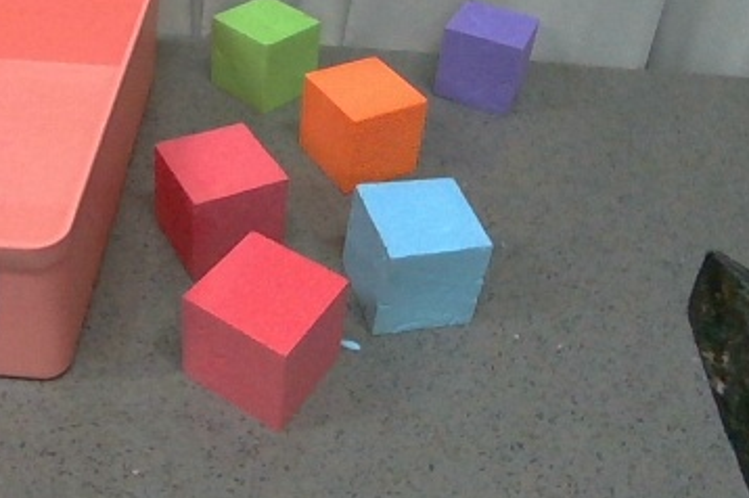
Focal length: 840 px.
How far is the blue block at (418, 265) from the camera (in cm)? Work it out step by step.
Physical size: about 8.1 cm
Opposite edges: (412, 181), (423, 327)
Size in pixels = sqrt((423 - 412)^2 + (327 - 181)^2) = 146 px
Distance from the camera = focal length * physical size / size in pixels = 840 * 8.1 / 146 = 46.6 cm
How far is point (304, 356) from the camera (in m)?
0.395
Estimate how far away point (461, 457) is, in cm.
39.9
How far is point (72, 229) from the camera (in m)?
0.377
